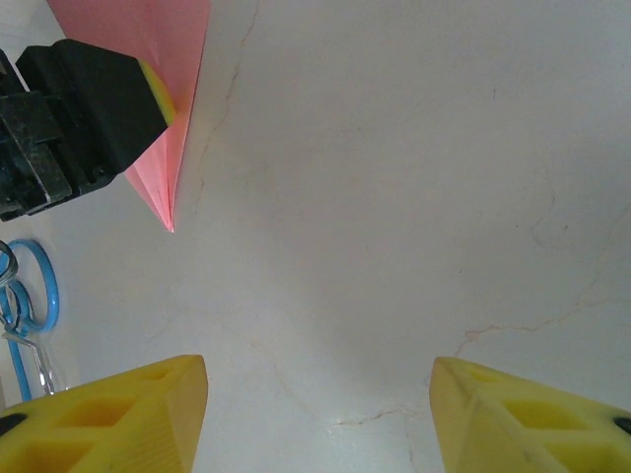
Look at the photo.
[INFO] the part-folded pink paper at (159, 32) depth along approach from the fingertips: 0.196 metres
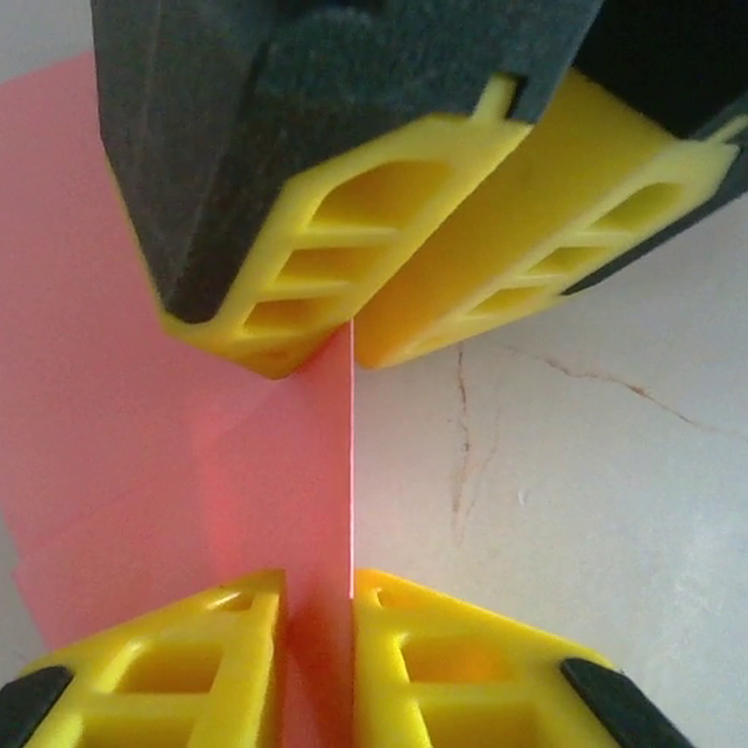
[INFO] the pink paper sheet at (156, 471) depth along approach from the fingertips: 0.028 metres
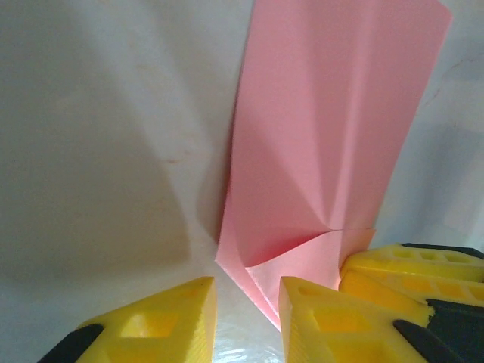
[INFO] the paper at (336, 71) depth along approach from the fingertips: 0.036 metres
